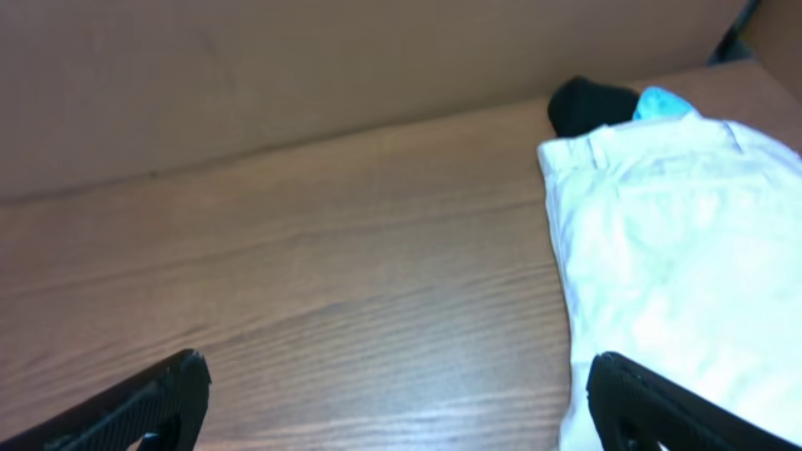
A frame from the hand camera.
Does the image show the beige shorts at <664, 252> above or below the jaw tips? above
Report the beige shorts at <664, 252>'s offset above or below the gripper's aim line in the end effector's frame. down: 112 mm
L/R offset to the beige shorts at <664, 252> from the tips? right: 251 mm
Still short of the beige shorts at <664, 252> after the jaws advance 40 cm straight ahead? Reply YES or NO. NO
